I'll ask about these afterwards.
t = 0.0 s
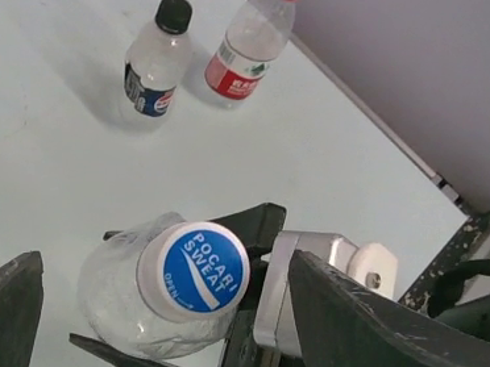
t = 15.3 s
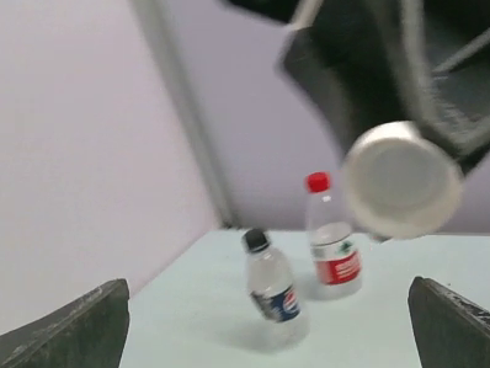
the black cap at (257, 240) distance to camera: 58.6 cm.
